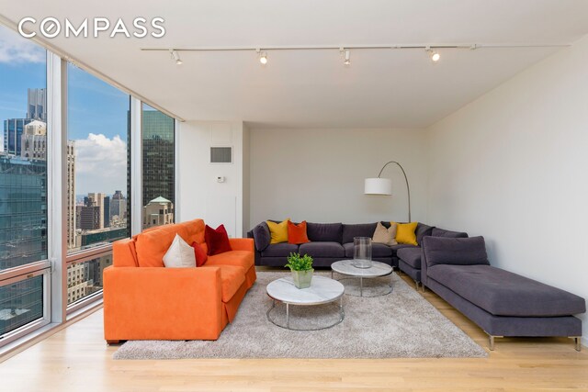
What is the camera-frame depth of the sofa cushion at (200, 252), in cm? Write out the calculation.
Opposite edges: (195, 242), (201, 266)
True span across the line of sight: about 28.6 cm
Span in the image = sqrt((201 - 195)^2 + (266 - 242)^2) = 25 px
Focal length: about 280 px
Depth = focal length * true span / span in the image = 280 * 28.6 / 25 = 320.3 cm
